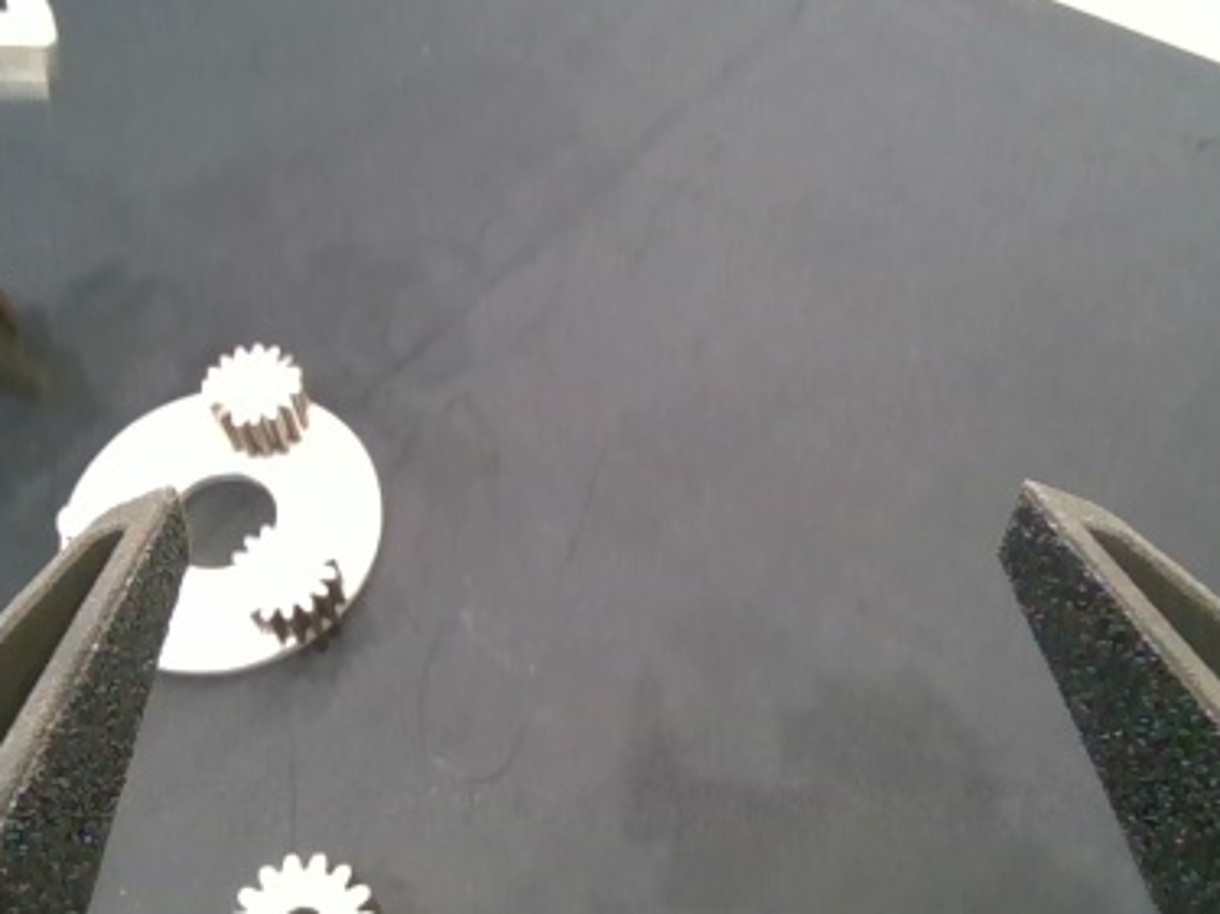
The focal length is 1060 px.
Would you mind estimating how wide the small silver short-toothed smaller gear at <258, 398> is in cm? The physical width of the small silver short-toothed smaller gear at <258, 398> comes out to 3.9 cm.
